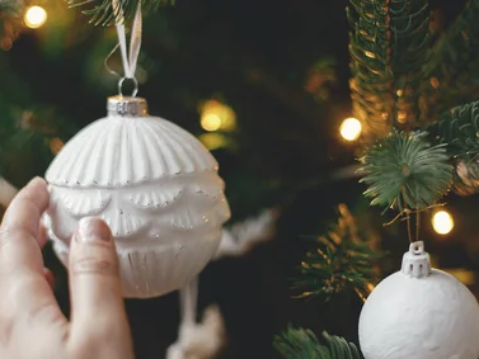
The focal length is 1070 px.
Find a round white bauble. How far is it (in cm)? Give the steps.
Pixel: (140, 195)
Endpoints: (84, 130), (201, 269)
Size in pixels = sqrt((201 - 84)^2 + (269 - 130)^2) = 182 px
True size: about 8.7 cm
Depth = focal length * true size / size in pixels = 1070 * 8.7 / 182 = 51.1 cm
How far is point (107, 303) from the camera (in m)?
0.487
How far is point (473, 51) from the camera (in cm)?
55.0
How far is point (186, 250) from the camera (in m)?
0.516
